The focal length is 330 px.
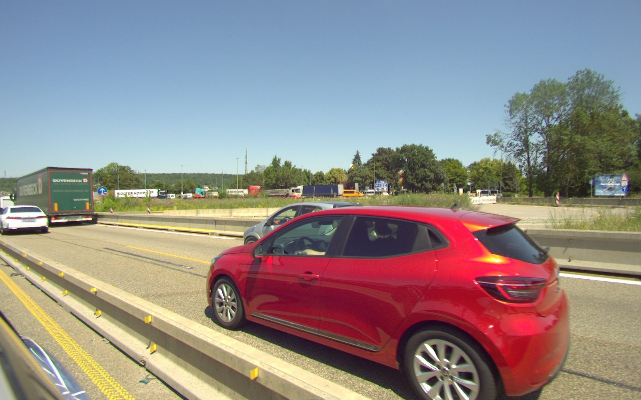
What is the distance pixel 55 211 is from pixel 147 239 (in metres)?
12.1

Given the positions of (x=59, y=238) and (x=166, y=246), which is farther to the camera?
(x=59, y=238)

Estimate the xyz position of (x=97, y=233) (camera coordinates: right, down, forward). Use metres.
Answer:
(-11.80, 1.83, 18.07)

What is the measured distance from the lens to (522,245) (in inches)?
81.7

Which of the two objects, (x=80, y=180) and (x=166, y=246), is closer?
(x=166, y=246)

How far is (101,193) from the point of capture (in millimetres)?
28290

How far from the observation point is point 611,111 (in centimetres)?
4803

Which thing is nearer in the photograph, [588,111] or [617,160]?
[588,111]

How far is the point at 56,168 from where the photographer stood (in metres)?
22.0

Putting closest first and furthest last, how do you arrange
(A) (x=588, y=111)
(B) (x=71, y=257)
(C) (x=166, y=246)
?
(B) (x=71, y=257) → (C) (x=166, y=246) → (A) (x=588, y=111)

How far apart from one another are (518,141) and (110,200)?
68082 mm

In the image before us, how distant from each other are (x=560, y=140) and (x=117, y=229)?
57.2m

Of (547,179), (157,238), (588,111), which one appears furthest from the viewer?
(547,179)

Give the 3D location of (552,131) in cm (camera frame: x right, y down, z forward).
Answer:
(3423, -946, 4810)

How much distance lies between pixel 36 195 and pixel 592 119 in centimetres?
6482

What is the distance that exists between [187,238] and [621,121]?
55.4 meters

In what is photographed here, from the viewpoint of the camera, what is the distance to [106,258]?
923 centimetres

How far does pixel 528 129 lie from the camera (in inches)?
1996

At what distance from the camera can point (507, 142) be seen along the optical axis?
57.3m

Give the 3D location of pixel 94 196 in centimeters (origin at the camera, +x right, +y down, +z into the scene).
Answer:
(-1542, -17, 2322)

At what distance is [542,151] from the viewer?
51949 millimetres

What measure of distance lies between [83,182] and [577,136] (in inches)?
2097

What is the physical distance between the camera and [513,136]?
56409 millimetres
